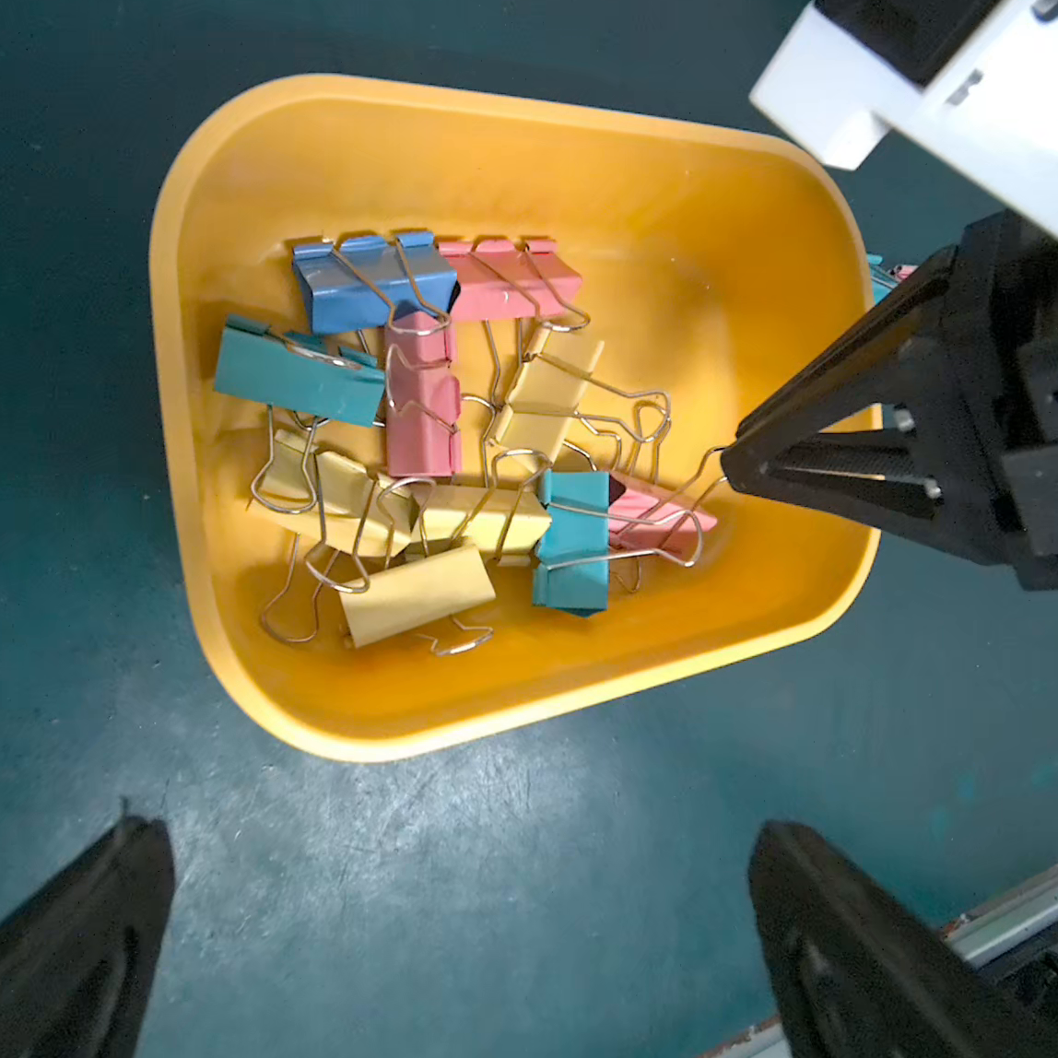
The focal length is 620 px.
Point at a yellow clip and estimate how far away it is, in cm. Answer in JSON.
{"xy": [346, 480], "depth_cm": 20.2}
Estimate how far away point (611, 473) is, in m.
0.25
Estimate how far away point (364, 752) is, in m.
0.15
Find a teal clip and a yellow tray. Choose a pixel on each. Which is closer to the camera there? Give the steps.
Teal clip: at (278, 369), depth ≈ 18.6 cm
Yellow tray: at (702, 222), depth ≈ 24.5 cm
Comparison: 18.6 < 24.5
Answer: teal clip
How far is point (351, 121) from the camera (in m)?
0.16
